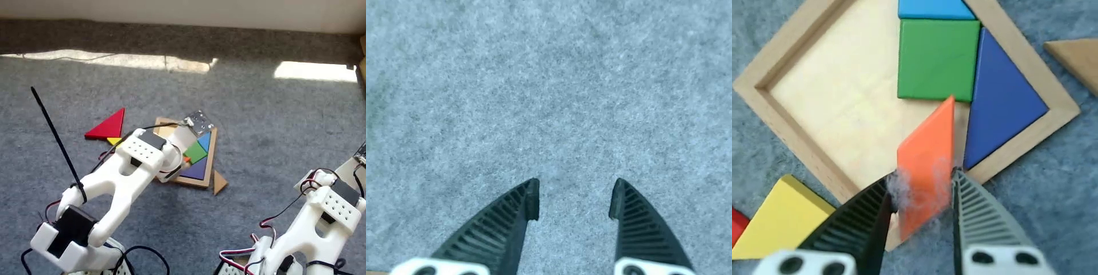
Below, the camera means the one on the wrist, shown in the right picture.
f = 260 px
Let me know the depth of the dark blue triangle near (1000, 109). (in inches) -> 4.5
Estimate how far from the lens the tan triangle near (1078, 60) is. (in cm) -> 10.6
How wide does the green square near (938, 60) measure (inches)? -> 1.3
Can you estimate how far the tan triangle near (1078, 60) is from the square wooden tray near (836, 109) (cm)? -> 11.0
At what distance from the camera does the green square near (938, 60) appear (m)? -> 0.113
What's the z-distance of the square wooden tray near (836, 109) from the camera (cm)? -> 13.0
